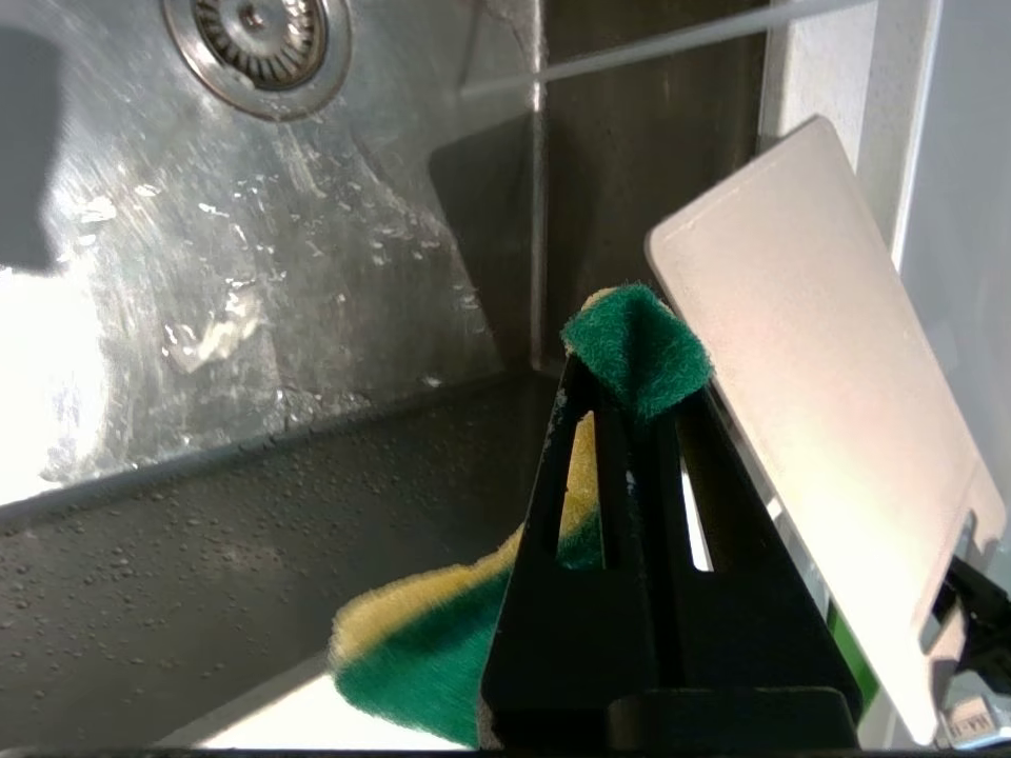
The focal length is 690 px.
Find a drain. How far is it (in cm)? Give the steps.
Position in the image: (264, 48)
Edges: (184, 60), (349, 60)
Span in the image = 349 − 184 = 165 px
True span ≈ 10.3 cm
Distance from the camera = focal length × true span / span in the image = 690 × 10.3 / 165 = 43.1 cm
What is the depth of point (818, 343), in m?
0.435
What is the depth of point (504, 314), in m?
0.594
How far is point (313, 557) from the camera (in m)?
0.355
